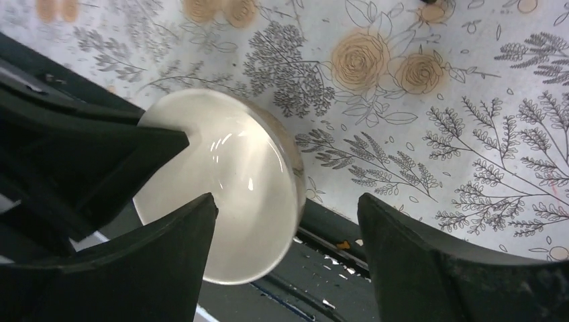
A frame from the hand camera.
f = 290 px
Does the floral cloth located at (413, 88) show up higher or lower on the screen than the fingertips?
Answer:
The floral cloth located at (413, 88) is higher in the image.
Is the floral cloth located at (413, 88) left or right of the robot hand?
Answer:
Looks like right.
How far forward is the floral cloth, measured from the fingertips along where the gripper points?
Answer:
81 mm.
